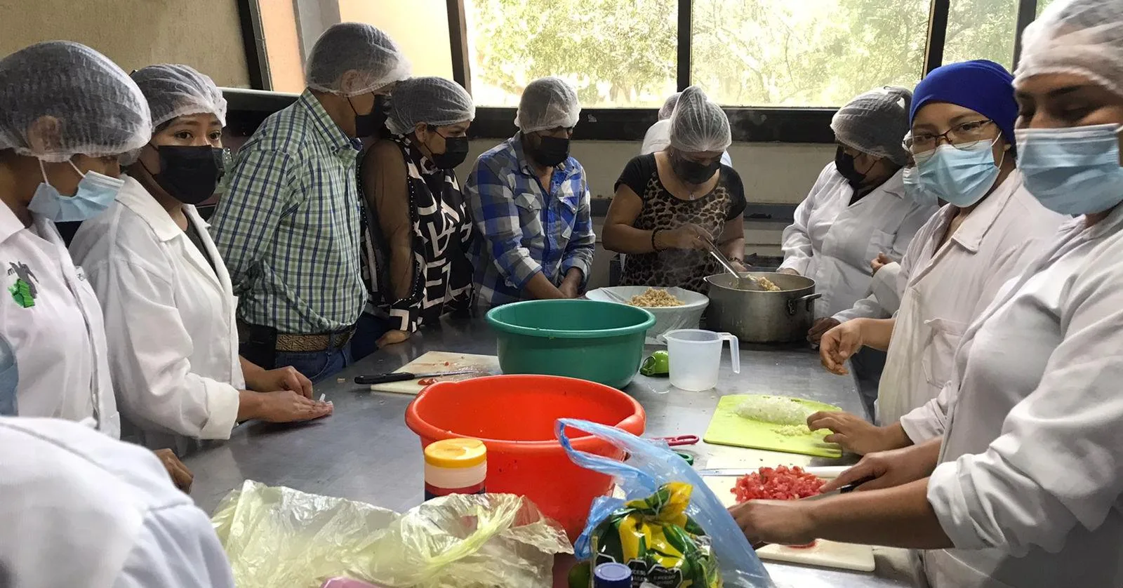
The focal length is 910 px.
Could you estimate how far the large metal pot is from the camera? Give it in cm.
260 centimetres.
Determine the length of the green plastic bowl at pixel 572,339. Give it in cm.
33 centimetres.
